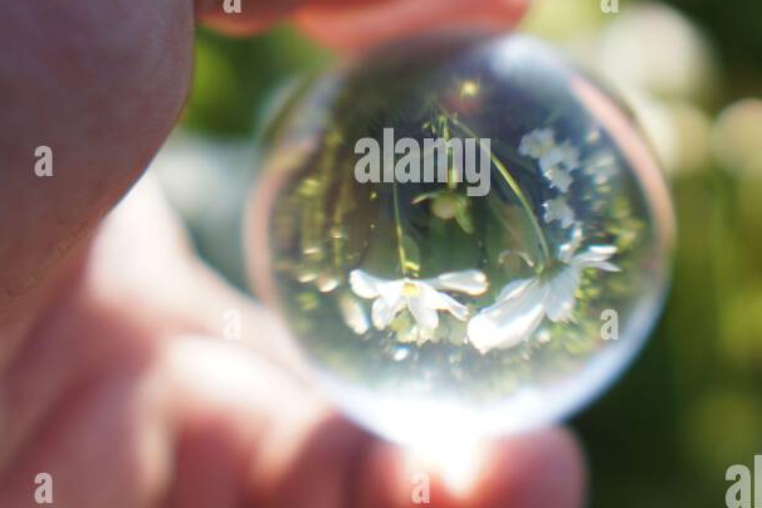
(1) Not the length, the width: how wide is the transparent glass ball? I need it in m. Number only.
Solution: 0.040
